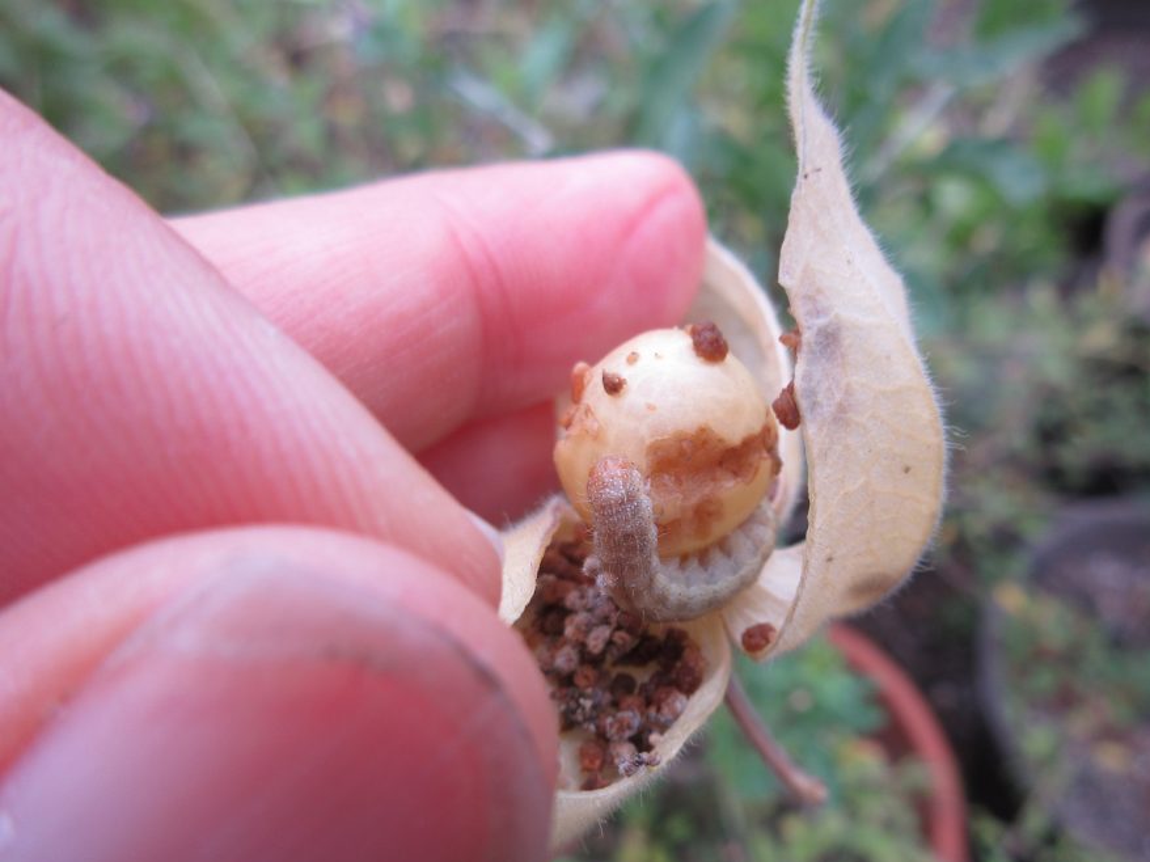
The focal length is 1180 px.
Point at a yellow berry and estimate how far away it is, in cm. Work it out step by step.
Location: (675, 434)
Endpoints: (580, 364), (759, 503)
Size in the image = √((759 − 580)² + (503 − 364)²) = 227 px
True size ≈ 1.2 cm
Depth = focal length × true size / size in the image = 1180 × 1.2 / 227 = 6.2 cm
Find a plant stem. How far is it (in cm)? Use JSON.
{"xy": [773, 748], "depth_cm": 7.0}
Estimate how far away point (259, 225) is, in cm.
8.3
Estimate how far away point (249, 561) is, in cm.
5.0
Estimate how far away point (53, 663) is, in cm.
5.1
